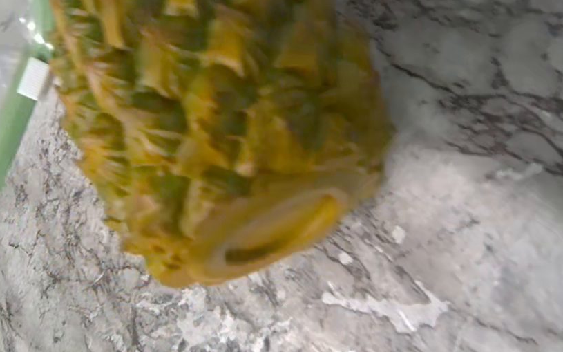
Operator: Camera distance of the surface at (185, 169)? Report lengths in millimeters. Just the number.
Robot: 117
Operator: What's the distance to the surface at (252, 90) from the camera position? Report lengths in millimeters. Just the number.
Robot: 117
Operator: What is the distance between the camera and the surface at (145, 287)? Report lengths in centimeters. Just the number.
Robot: 25.5
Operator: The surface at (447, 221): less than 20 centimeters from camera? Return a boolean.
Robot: true
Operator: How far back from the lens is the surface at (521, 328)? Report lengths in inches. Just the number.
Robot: 5.9
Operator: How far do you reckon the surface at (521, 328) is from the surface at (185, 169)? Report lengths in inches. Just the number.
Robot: 4.5
